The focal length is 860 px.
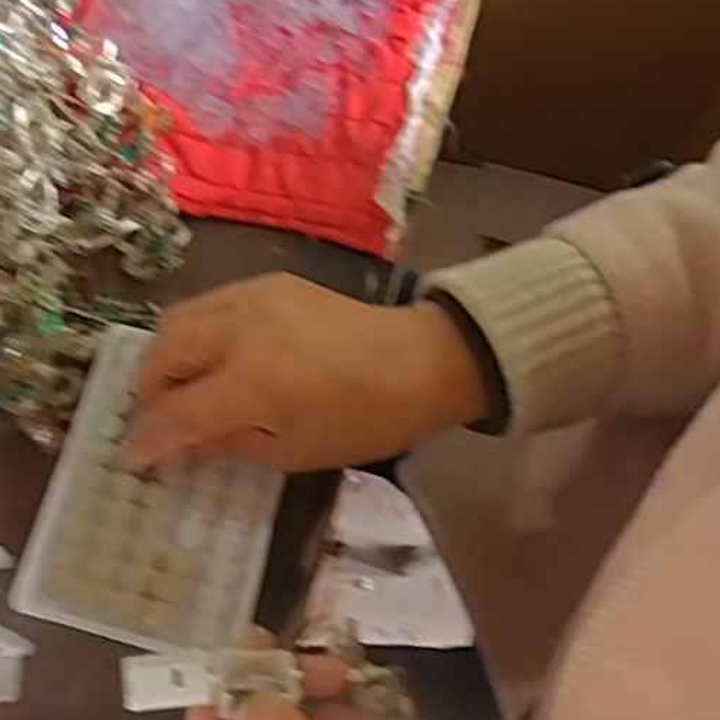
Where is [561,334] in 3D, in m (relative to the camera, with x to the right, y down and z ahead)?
(0.074, -0.011, 0.342)

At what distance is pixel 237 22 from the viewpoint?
46.7 cm

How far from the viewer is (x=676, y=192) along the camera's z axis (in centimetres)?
38.0

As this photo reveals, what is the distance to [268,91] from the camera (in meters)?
0.457

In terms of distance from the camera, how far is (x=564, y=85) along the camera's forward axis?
3.532 ft

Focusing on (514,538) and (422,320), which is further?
(514,538)

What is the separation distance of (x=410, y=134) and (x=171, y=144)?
126 mm

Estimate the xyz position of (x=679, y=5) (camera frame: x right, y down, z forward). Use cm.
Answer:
(32.9, -37.8, 94.7)

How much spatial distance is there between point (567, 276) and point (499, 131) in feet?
2.807

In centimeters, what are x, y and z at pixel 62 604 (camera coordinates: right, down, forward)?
(-12.3, 9.9, 34.3)

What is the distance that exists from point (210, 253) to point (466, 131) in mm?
809

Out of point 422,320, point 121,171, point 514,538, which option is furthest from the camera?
point 514,538

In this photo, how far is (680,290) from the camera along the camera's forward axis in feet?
1.181

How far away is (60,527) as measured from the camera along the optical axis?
353 mm

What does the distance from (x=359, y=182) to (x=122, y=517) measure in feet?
0.668

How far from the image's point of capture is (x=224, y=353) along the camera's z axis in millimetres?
315

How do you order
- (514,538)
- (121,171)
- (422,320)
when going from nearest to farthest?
1. (422,320)
2. (121,171)
3. (514,538)

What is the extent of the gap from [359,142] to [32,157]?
16.9 centimetres

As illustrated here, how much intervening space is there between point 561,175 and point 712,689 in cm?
105.0

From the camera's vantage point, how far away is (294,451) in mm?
327

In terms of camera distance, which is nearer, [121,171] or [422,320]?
[422,320]

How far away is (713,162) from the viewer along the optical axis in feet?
1.309
